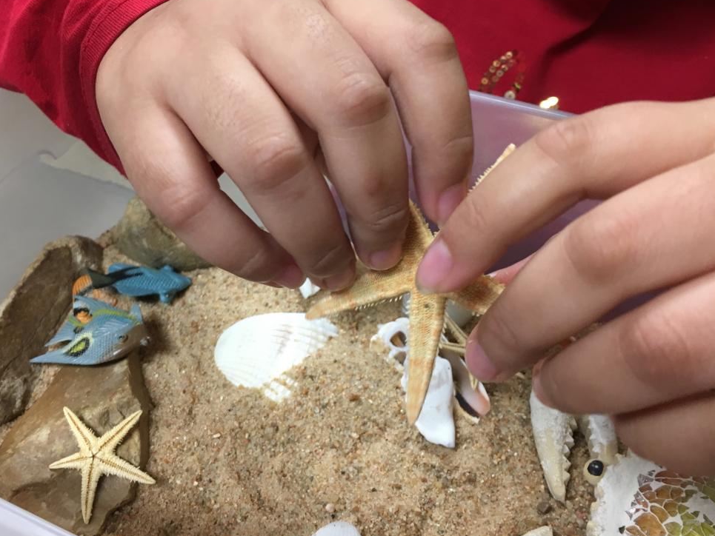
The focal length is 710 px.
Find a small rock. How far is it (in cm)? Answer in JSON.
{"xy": [7, 345], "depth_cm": 21.7}
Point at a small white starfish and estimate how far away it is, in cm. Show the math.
Location: (98, 457)
Edge pixels: (87, 523), (130, 413)
Size in the image = √((130 − 87)² + (523 − 413)²) = 118 px
Physical size ≈ 3.2 cm
Distance = focal length × physical size / size in the image = 710 × 3.2 / 118 = 19.3 cm
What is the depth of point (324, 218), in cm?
13.4
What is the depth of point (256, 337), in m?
0.215
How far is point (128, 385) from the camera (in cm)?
20.6
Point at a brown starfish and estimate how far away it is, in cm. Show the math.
Location: (418, 305)
Edge pixels: (410, 203), (419, 411)
Size in the image = √((419 − 410)² + (411 − 203)²) = 208 px
Physical size ≈ 4.8 cm
Distance = focal length × physical size / size in the image = 710 × 4.8 / 208 = 16.4 cm
